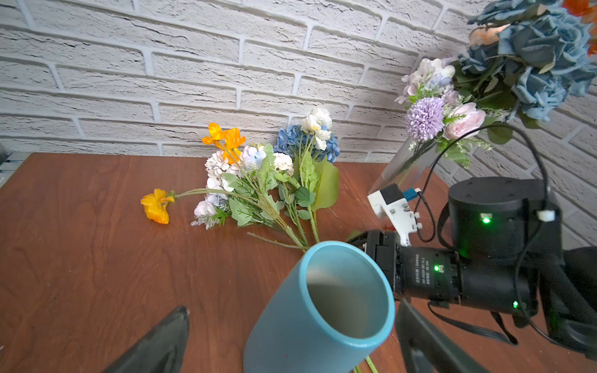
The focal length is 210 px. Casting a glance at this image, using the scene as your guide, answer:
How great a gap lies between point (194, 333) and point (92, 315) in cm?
13.1

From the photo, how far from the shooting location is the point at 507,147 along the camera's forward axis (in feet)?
1.946

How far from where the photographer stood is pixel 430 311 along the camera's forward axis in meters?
0.382

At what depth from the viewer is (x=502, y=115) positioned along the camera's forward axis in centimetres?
32.8

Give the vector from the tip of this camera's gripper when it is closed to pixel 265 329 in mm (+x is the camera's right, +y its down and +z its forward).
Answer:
(-26, 66, 95)

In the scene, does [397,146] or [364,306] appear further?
[397,146]

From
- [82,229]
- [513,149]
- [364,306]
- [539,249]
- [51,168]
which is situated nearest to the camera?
[364,306]

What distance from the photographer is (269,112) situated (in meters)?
0.529

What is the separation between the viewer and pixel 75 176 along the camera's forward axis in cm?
40.8

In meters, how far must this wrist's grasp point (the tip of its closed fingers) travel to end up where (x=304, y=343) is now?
0.065

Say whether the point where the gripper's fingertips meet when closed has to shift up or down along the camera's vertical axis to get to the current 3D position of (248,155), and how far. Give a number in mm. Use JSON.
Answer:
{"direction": "up", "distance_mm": 118}

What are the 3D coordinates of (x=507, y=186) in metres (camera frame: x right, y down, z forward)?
(0.204, -0.006, 0.199)

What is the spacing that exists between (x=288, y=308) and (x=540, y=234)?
0.760 ft

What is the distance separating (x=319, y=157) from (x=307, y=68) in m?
0.194

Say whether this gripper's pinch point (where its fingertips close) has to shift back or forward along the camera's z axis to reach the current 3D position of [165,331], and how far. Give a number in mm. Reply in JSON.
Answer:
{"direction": "back", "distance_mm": 18}

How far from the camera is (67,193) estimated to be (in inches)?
14.98

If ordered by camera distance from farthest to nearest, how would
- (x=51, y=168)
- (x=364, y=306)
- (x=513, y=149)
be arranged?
(x=513, y=149) > (x=51, y=168) > (x=364, y=306)

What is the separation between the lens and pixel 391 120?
0.649 metres

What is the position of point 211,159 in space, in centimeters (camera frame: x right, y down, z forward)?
(-15.2, -5.6, 38.8)

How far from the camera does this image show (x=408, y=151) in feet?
1.560

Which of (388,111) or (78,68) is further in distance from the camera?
(388,111)

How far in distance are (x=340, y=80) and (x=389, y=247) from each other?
0.418 m

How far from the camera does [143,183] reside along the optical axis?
43.3cm

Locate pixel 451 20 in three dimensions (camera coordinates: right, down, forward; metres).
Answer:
(0.373, -0.380, 0.495)

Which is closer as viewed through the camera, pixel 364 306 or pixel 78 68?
pixel 364 306

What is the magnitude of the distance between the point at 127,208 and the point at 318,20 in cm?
50.6

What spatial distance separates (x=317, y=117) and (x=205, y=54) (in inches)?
10.98
